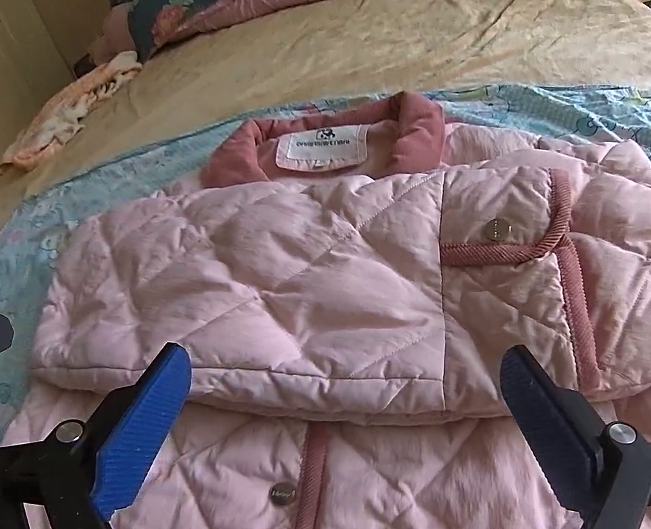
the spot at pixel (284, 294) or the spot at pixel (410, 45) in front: spot at pixel (284, 294)
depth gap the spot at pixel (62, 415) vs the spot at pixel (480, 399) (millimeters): 81
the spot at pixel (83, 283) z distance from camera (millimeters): 295
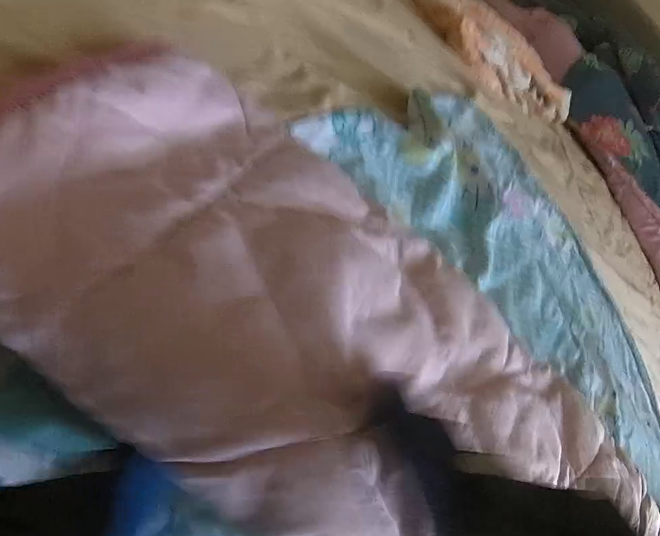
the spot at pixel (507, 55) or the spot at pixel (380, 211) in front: spot at pixel (380, 211)
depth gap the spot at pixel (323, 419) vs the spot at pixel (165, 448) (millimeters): 22
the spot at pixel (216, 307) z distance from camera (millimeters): 113
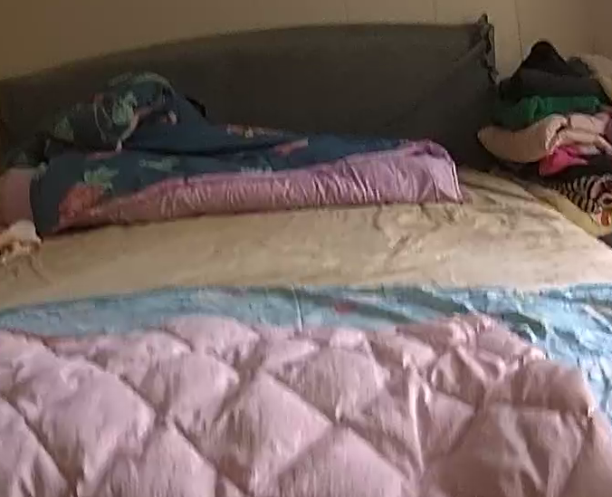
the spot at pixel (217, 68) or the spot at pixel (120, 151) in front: spot at pixel (120, 151)
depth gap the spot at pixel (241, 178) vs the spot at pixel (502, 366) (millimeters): 1158
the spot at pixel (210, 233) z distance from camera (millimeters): 1303
